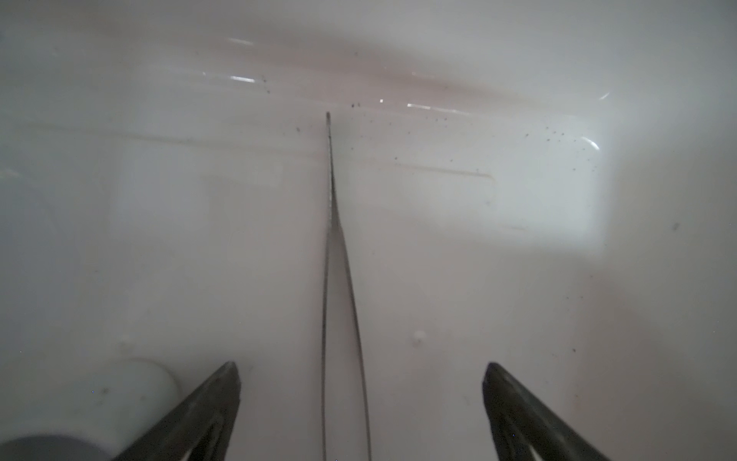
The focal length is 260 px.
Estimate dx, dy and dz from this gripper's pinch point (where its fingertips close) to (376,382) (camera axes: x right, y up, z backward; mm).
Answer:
(8, -6, -9)

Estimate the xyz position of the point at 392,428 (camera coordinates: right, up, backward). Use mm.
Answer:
(14, -77, -108)

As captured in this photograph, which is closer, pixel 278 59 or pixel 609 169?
pixel 278 59

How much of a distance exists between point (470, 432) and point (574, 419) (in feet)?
0.182

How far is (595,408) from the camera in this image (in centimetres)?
12.8

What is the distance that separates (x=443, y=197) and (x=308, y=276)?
57mm

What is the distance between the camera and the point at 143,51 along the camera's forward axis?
76mm

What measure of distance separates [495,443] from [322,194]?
9.8cm

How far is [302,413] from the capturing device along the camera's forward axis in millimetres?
100

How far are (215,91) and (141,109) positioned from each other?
2.2cm

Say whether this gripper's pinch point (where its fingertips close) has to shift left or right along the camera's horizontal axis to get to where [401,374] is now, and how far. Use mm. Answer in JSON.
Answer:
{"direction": "right", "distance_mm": 18}

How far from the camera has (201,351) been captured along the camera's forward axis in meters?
0.091

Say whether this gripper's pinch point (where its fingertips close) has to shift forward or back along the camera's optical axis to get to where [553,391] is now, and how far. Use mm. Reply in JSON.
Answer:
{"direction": "forward", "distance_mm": 25}

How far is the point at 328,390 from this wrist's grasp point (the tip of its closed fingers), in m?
0.015

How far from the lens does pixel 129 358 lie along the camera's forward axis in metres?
0.087

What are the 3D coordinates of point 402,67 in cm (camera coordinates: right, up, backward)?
(1.5, 5.2, -8.9)

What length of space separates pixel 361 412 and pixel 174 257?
0.088 m

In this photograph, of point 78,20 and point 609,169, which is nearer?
point 78,20

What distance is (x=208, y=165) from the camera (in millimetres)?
83

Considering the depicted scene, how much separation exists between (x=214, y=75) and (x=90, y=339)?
0.294 ft

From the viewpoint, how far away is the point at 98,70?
0.247 feet

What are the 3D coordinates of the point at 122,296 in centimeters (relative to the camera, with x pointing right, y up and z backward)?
(-7.7, -2.0, -8.4)

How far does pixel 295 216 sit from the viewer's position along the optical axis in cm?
9.0

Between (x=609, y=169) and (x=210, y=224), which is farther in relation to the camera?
(x=609, y=169)

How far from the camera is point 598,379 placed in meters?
0.125
